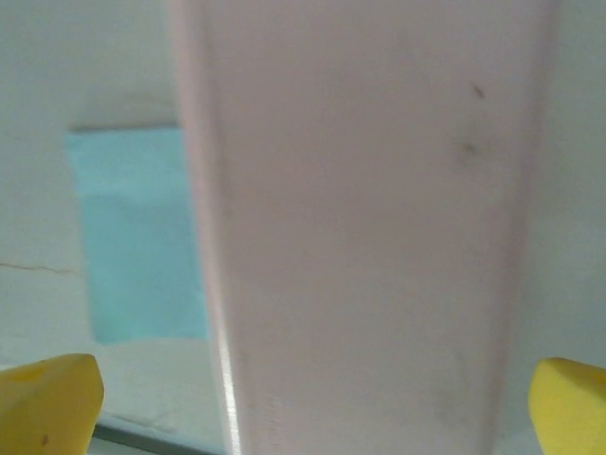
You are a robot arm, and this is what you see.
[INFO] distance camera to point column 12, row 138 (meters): 0.153
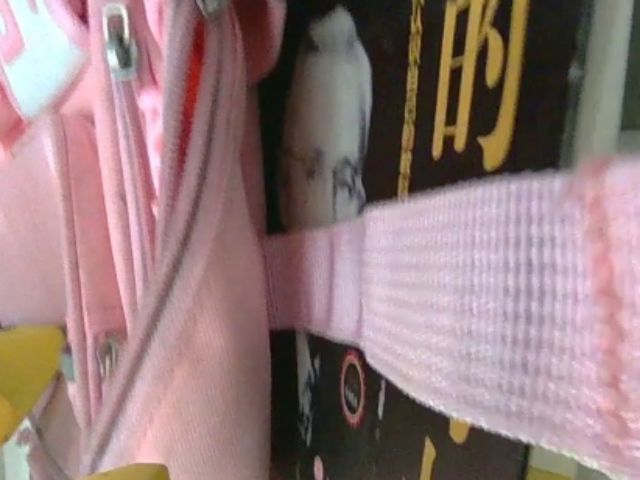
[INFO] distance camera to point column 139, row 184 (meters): 0.172
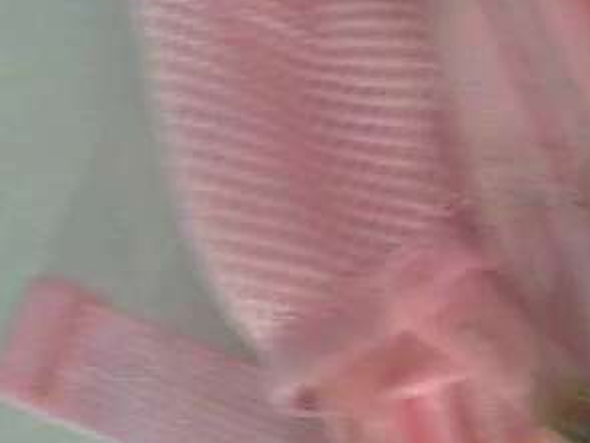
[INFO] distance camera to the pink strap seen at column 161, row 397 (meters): 0.166
